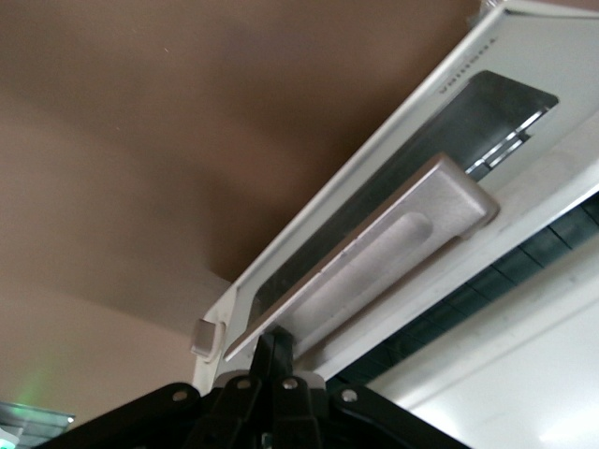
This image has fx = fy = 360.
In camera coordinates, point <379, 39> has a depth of 10.0 inches.
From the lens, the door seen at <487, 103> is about 7.7 inches away.
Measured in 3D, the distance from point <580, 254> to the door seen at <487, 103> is 4.4 inches.
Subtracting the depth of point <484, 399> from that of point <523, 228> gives -1.4 inches.
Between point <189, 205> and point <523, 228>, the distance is 10.5 inches.
